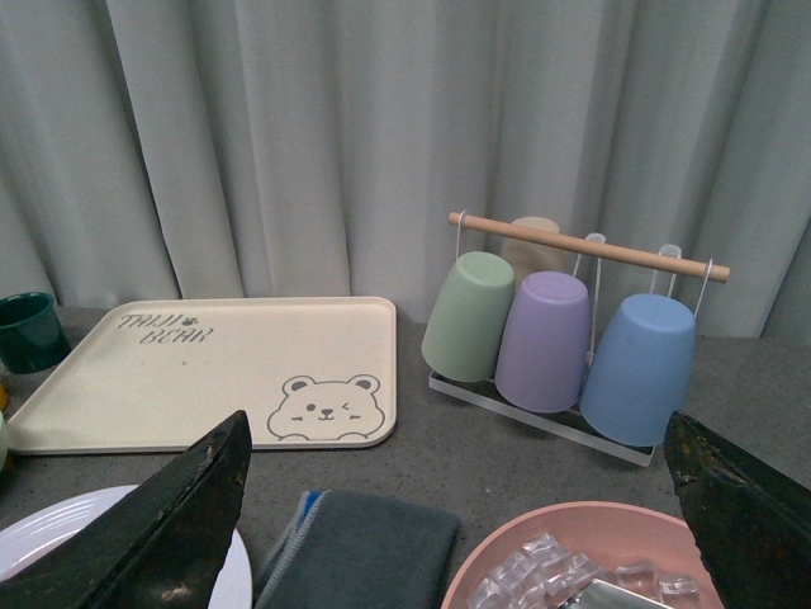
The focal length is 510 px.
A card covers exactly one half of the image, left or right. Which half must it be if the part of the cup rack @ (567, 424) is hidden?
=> Right
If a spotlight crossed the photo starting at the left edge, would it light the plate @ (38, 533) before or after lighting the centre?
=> Before
